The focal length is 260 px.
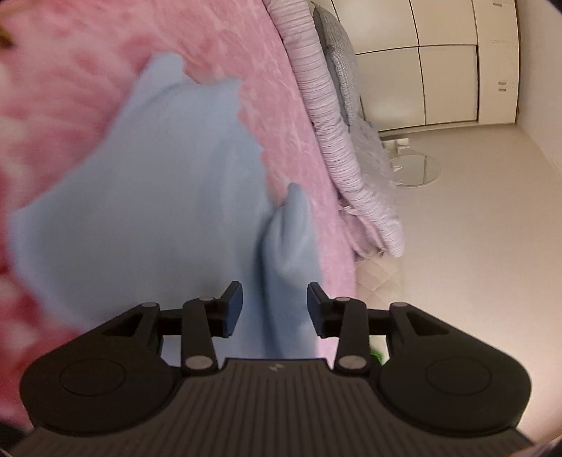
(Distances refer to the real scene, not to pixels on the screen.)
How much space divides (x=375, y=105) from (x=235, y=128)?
229.9 centimetres

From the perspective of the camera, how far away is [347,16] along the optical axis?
4.808 ft

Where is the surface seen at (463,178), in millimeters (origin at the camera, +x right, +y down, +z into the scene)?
(1547, -397, 1742)

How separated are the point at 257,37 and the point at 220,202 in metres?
0.42

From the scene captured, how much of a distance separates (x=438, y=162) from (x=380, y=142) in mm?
838

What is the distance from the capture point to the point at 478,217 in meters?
1.51

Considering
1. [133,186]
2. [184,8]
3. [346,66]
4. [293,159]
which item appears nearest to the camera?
[133,186]

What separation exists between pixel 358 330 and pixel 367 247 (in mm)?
1392

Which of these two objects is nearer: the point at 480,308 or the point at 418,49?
the point at 480,308

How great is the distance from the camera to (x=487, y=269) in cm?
128.7

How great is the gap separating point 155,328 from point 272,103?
1.574ft

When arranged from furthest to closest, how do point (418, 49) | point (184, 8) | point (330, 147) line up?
point (418, 49), point (330, 147), point (184, 8)

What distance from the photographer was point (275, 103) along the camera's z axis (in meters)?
0.49

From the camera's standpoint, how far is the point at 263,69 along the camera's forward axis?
449 mm

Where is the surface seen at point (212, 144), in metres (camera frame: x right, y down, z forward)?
(-0.057, -0.073, 0.221)

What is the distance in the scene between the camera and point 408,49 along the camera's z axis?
158.7 cm

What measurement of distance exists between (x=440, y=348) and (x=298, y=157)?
0.58 metres

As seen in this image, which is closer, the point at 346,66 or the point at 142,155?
the point at 142,155

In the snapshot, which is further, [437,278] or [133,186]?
[437,278]

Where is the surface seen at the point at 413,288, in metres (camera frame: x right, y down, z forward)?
(0.843, 0.385, 1.425)

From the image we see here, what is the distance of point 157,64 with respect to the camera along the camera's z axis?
6.31 inches

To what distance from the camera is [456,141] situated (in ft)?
6.48

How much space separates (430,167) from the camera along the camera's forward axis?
6.277 ft
